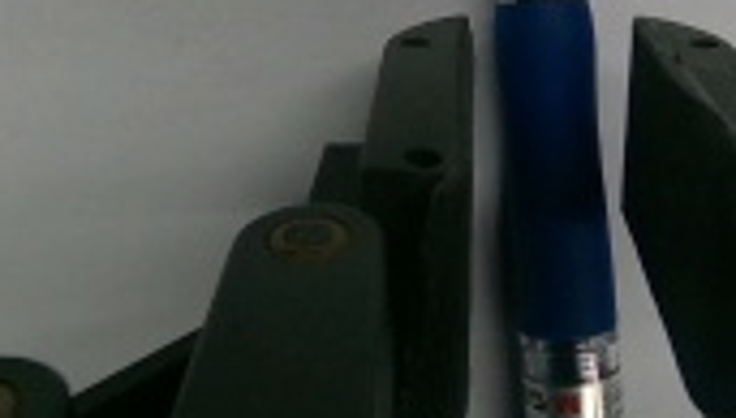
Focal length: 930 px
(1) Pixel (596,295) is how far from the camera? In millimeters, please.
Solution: 108
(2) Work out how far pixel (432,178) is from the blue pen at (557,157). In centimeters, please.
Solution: 3.0
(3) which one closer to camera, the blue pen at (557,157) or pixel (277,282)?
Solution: pixel (277,282)
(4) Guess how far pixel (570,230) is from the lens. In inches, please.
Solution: 4.0
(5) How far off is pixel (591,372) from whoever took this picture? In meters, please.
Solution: 0.109
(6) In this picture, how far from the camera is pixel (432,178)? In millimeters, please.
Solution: 71
